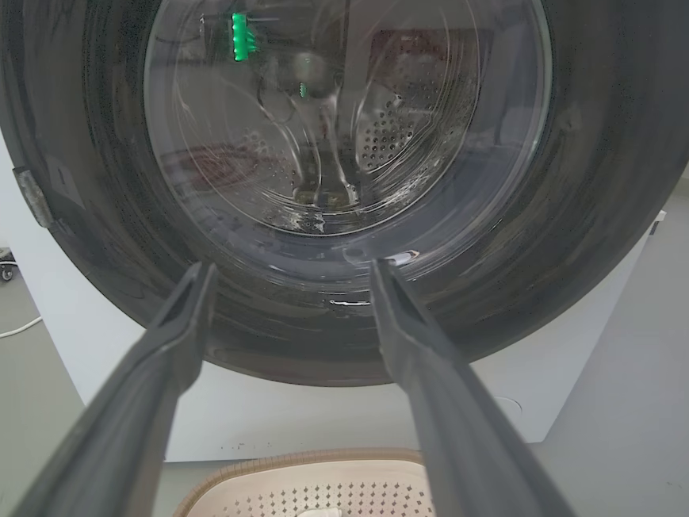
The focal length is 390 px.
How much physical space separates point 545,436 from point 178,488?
51.4 centimetres

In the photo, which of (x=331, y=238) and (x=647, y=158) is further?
(x=331, y=238)

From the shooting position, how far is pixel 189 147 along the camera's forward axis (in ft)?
1.04

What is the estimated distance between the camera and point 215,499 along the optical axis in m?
0.39

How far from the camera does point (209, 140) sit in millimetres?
324

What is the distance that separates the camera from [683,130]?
0.28 m

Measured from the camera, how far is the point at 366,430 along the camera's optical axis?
0.51 metres

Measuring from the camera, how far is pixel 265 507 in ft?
1.42

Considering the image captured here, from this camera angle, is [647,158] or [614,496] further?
[614,496]

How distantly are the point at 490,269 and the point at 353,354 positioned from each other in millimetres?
146

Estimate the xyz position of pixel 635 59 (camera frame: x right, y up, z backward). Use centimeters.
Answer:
(18.8, 12.9, -26.2)

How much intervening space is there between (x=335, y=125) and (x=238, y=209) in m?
0.12

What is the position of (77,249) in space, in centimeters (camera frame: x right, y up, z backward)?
(-21.4, 0.7, -29.0)

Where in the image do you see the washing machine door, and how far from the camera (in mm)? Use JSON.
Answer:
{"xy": [621, 156], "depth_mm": 295}

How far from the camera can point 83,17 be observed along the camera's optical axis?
8.87 inches

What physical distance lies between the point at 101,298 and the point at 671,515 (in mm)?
742

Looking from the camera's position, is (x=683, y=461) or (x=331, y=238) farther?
(x=683, y=461)

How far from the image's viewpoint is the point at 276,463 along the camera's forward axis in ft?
1.34

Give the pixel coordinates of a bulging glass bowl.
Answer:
(344, 108)
